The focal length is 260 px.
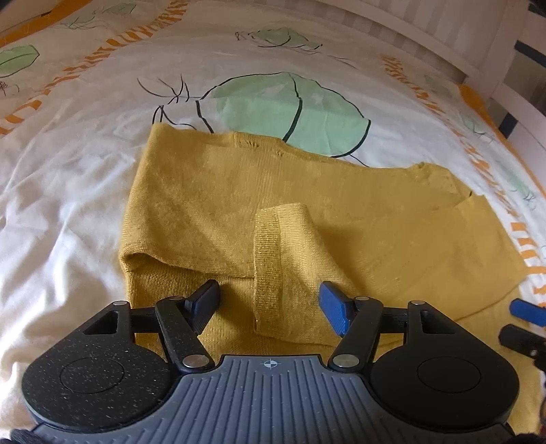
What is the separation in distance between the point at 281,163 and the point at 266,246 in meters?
0.096

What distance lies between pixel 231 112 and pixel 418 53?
1.062 m

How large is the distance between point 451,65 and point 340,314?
51.31 inches

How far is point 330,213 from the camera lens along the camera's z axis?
0.625 ft

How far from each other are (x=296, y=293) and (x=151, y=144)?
15.6 centimetres

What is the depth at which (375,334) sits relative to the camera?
72mm

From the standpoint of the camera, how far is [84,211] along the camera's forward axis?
0.143 metres

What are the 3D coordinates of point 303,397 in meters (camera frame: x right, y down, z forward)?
(0.008, 0.038, 0.048)

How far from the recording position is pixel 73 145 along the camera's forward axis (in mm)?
180

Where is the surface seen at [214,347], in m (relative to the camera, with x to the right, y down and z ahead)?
(-0.028, 0.059, 0.114)

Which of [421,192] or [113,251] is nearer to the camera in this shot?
[113,251]

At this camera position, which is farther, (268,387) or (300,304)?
(300,304)

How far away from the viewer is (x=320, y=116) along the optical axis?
29.8cm

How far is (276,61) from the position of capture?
0.427 meters

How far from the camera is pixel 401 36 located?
724 millimetres

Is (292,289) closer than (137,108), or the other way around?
(292,289)

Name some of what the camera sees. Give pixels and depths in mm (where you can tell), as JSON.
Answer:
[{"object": "glittery cuff", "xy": [269, 259], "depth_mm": 146}, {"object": "white bed rail", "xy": [518, 113]}, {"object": "bed sheet", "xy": [85, 143], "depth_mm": 184}]

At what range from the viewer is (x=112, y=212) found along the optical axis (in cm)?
14.8
